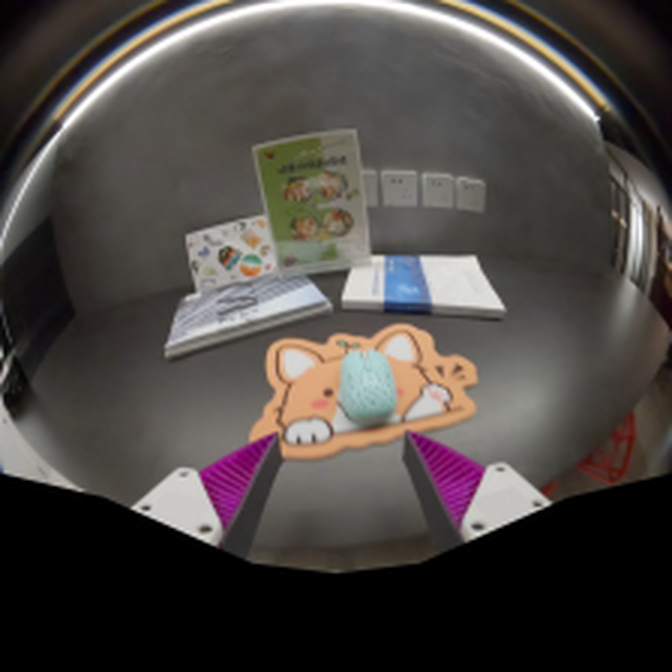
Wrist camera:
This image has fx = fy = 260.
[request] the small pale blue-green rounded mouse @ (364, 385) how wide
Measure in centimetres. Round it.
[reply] 6 centimetres, roughly.
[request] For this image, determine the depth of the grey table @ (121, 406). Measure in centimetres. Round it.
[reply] 29 centimetres from the camera.
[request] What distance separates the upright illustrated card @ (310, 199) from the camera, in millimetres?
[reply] 492 millimetres from the camera.
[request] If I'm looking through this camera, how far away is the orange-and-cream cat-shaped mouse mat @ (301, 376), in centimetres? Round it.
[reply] Somewhere near 33 centimetres.
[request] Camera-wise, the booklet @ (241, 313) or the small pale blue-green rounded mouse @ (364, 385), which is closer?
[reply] Going with the small pale blue-green rounded mouse.
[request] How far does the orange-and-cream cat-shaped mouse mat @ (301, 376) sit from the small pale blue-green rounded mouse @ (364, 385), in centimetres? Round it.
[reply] Approximately 10 centimetres.
